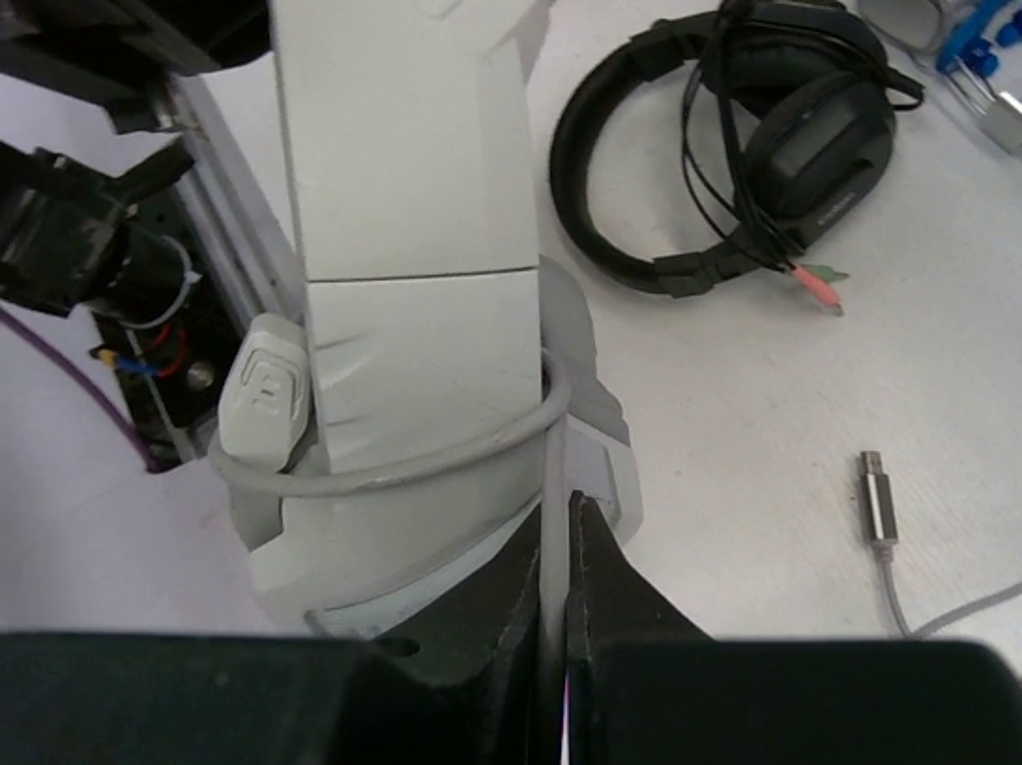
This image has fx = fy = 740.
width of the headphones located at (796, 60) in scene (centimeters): 17
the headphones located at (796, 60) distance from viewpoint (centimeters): 34
